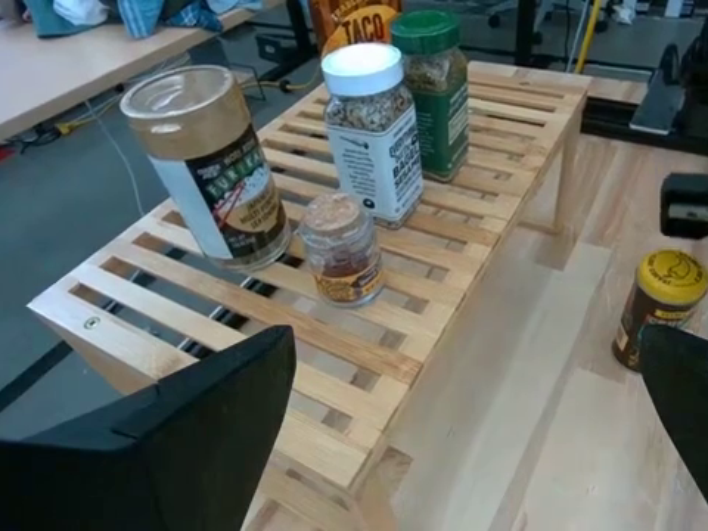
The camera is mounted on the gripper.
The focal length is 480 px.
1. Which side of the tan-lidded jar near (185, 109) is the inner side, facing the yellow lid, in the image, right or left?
right
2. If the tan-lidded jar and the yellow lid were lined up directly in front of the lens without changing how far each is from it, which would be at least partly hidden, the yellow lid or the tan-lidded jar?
the yellow lid
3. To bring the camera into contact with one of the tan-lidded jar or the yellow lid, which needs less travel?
the tan-lidded jar
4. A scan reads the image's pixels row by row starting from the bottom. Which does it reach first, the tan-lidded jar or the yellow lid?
the yellow lid
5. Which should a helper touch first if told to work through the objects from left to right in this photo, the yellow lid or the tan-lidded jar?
the tan-lidded jar
